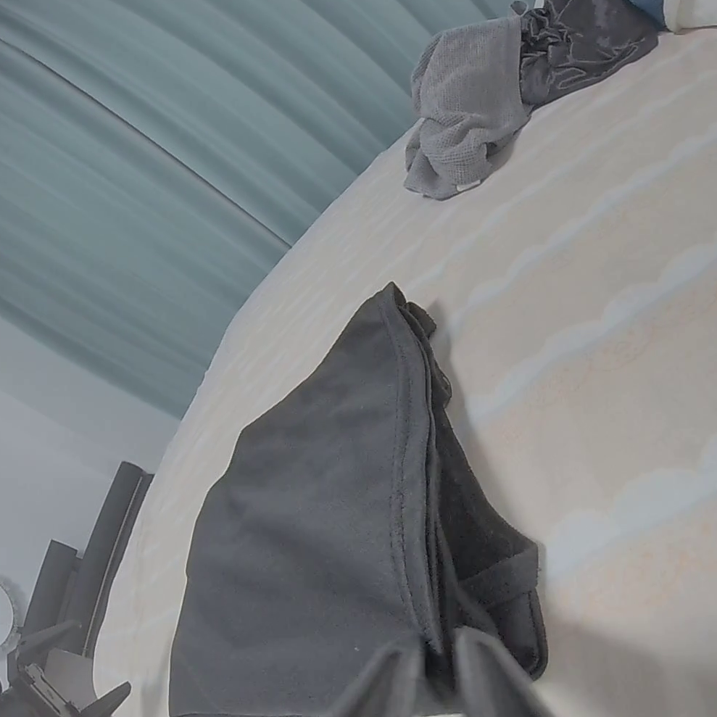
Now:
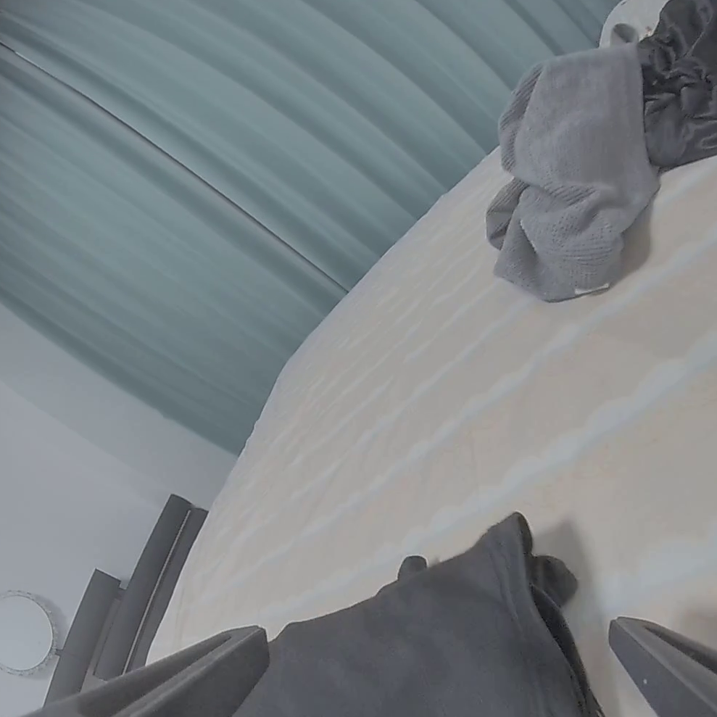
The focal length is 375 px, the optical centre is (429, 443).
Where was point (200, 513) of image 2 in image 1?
[150, 477]
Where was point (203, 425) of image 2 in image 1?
[151, 390]
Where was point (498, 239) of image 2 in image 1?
[410, 164]
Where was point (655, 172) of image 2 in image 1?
[527, 109]
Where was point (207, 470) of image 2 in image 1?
[157, 436]
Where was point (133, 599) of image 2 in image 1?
[91, 568]
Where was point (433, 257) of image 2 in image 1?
[368, 197]
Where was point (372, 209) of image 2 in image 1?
[315, 167]
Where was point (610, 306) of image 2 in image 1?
[477, 192]
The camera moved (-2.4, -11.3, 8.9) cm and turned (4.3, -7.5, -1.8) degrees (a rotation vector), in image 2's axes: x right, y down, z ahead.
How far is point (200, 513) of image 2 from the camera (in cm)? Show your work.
Same point in image 1: (150, 477)
Lens distortion: too large to triangulate
Depth ≈ 221.1 cm
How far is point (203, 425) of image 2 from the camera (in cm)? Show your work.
Same point in image 1: (151, 390)
Lens distortion: too large to triangulate
Depth ≈ 229.3 cm
